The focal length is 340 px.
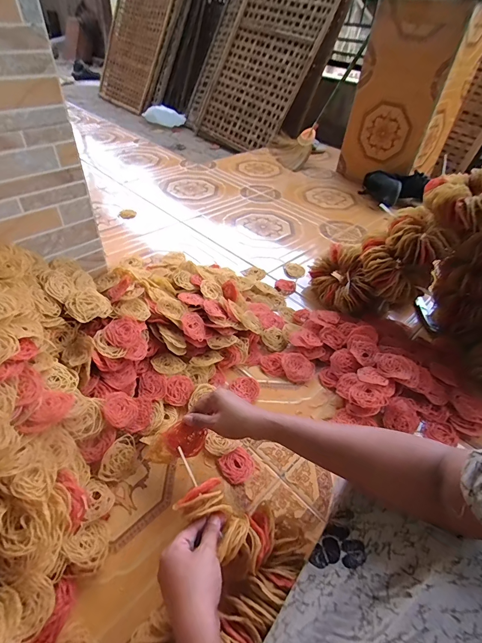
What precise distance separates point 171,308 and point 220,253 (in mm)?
402

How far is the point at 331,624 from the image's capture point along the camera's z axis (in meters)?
0.35

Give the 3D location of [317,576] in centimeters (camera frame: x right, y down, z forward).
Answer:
(8.7, 29.2, 38.6)

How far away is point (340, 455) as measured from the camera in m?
0.43

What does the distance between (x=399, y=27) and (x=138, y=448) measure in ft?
5.05

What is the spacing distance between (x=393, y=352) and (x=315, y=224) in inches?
26.48

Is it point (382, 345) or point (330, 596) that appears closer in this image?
point (330, 596)

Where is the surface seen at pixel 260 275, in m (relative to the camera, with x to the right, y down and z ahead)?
(0.053, -0.129, 0.948)

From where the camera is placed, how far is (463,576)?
1.141 feet

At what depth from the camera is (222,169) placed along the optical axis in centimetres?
159.0

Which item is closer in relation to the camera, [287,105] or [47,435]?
[47,435]

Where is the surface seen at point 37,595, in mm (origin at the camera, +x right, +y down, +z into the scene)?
(-228, 306, 378)

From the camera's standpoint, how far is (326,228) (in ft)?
3.88

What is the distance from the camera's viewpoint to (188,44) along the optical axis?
227.4 centimetres

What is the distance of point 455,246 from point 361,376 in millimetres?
347

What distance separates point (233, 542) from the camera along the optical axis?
0.39m

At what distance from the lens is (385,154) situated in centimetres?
141.1

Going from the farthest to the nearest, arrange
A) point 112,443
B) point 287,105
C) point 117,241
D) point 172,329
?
point 287,105 > point 117,241 > point 172,329 > point 112,443

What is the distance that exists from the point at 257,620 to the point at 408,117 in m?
1.53

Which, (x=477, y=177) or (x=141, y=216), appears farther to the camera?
(x=141, y=216)

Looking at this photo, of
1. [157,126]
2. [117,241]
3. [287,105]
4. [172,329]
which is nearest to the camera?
[172,329]

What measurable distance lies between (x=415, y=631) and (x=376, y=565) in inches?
2.46

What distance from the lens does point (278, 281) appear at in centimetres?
93.1
